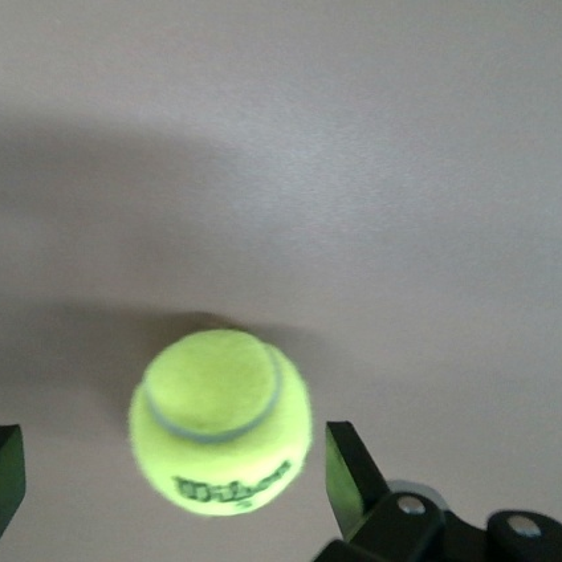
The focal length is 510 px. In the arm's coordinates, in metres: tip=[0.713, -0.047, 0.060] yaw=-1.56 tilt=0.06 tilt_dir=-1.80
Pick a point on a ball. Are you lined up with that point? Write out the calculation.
Ball: at (222, 408)
Spot straight below the gripper: (174, 423)
Offset right in the image ≈ 0.016 m
Offset up in the image ≈ 0.004 m
Image right, in the arm's axes = (cos(yaw), sin(yaw)) = (cos(-1.56), sin(-1.56)) = (0.011, -1.000)
Image up, in the arm's axes = (-sin(yaw), cos(yaw)) = (1.000, 0.011)
Move = offset right × image right + offset up × image up = 0.016 × (0.011, -1.000) + 0.004 × (1.000, 0.011) = (0.004, -0.016) m
Target = tip + move = (0.713, -0.047) + (0.004, -0.016) = (0.717, -0.063) m
Length of the move = √(0.004² + (-0.016)²) = 0.016 m
Lined up (within 0.02 m)? 0.016 < 0.02, so yes
